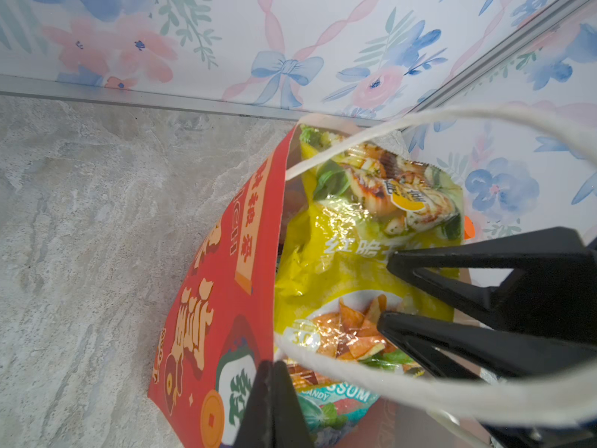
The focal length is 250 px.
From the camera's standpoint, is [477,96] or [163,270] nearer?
[163,270]

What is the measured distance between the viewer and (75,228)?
0.866 ft

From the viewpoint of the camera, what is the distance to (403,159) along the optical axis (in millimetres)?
167

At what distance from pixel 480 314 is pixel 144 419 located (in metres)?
0.326

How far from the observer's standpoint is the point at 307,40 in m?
0.420

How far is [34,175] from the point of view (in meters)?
0.255

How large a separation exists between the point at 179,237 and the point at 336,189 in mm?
267

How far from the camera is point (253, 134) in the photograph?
0.456 meters

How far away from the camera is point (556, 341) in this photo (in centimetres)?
10.3

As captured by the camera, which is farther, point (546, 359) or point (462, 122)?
point (462, 122)

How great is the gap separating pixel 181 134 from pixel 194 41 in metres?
0.119

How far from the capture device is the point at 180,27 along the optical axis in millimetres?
320

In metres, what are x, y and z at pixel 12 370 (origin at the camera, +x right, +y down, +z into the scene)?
(-0.267, 0.128, 0.205)

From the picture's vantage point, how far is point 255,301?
10.0 cm

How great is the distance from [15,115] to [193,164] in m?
0.200

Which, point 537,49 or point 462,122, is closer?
point 537,49

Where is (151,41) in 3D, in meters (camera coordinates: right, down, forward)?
(-0.195, -0.224, 0.318)

